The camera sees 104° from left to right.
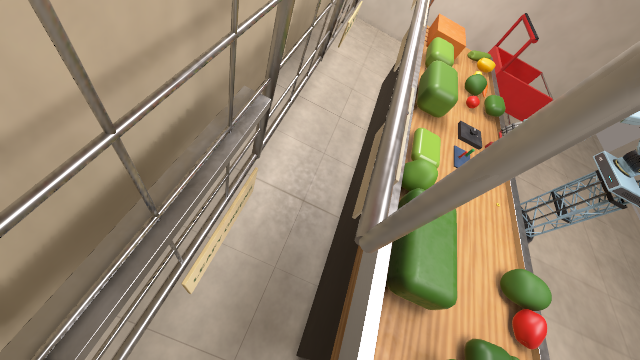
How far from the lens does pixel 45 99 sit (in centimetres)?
44.8

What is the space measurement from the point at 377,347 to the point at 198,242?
0.833 meters

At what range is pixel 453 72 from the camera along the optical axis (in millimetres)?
2015

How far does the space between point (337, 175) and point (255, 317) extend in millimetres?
1416

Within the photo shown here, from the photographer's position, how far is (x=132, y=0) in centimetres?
51.7

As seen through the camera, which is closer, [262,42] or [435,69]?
[262,42]

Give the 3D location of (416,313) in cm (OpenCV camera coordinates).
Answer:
(44.6, 61.7, 116.1)

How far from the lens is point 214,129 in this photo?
2.335 ft

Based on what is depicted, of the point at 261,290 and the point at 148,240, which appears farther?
the point at 261,290

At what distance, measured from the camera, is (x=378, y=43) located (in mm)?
4211

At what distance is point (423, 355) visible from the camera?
1077 mm

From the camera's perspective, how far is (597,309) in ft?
9.067

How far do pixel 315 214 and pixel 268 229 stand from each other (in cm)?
43.6

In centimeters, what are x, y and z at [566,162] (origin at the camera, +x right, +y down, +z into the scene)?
(417.9, -29.7, 426.2)

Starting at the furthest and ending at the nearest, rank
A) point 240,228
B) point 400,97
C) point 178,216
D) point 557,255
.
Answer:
1. point 557,255
2. point 240,228
3. point 178,216
4. point 400,97

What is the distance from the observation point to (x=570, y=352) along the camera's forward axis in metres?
2.367

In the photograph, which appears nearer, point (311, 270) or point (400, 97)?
point (400, 97)

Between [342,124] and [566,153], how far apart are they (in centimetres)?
435.8

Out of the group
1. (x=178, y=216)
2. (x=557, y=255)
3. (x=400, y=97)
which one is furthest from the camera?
(x=557, y=255)

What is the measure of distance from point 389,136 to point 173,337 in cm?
178.5

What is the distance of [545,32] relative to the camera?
12.464 ft

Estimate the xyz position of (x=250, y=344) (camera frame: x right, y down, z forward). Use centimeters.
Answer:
(-44.4, 105.1, 160.7)

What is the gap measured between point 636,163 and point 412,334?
2.071 m
